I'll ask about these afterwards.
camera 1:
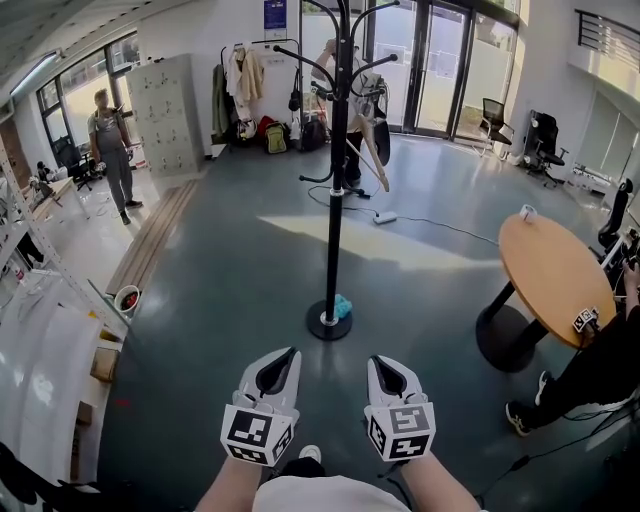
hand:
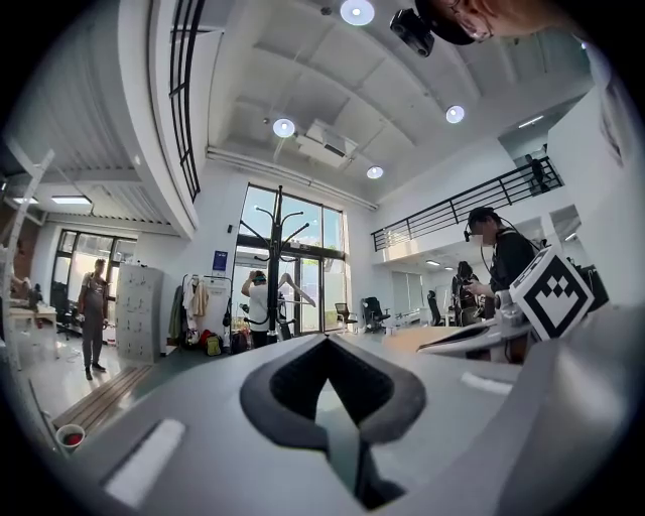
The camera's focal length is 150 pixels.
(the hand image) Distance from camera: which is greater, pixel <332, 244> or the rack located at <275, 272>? Pixel <332, 244>.
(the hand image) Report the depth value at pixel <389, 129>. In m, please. 3.71 m.
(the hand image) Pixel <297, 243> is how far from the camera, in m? 4.54 m.
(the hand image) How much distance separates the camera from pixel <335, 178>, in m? 5.23 m.
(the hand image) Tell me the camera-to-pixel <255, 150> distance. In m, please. 3.94 m.
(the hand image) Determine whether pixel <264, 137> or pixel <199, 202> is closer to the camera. Pixel <199, 202>.
